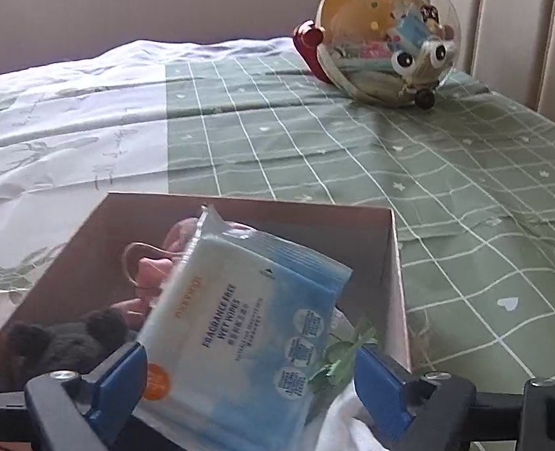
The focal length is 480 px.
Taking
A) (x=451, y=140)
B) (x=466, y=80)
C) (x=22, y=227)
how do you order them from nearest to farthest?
(x=22, y=227) → (x=451, y=140) → (x=466, y=80)

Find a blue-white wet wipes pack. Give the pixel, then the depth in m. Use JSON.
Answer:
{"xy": [243, 351], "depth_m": 0.204}

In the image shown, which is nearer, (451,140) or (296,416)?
(296,416)

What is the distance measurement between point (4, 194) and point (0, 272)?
160mm

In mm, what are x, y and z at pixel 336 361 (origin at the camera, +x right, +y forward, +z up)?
(28, 219, -63)

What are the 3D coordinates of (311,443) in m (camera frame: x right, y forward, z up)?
(0.015, 0.187, -0.091)

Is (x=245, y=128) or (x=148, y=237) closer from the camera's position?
(x=148, y=237)

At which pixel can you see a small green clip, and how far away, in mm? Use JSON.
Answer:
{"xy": [340, 356], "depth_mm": 223}

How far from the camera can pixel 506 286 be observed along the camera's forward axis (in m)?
0.307

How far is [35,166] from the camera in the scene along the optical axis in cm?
52.9

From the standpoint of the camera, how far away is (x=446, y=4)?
0.608m

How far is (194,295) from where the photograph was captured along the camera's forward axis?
213 millimetres

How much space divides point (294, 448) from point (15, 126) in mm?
692

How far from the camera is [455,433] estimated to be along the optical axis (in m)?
0.071

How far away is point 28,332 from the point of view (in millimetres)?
193

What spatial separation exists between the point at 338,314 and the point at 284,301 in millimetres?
34

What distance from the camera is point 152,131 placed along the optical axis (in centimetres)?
61.1

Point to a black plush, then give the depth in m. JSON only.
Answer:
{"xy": [68, 337], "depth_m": 0.197}

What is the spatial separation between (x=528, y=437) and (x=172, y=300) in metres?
0.166

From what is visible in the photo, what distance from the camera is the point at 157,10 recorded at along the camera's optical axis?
184.7cm

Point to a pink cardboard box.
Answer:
(392, 279)
